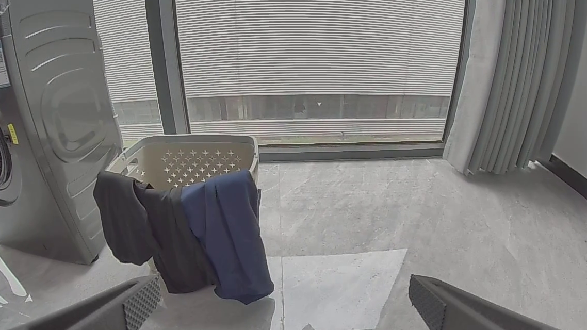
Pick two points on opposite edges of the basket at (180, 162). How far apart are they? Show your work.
Real size ≈ 41.8 cm
Edges: (111, 163), (258, 161)
Size in pixels = √((258 − 111)² + (163 − 161)²) = 147 px
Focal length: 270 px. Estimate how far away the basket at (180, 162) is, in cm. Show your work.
Distance = focal length × real size / size in pixels = 270 × 41.8 / 147 = 76.8 cm
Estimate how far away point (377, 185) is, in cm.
115.1
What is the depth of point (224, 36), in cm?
116.3
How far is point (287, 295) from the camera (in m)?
0.672
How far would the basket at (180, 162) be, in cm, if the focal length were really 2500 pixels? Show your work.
Distance = focal length × real size / size in pixels = 2500 × 41.8 / 147 = 710.9 cm
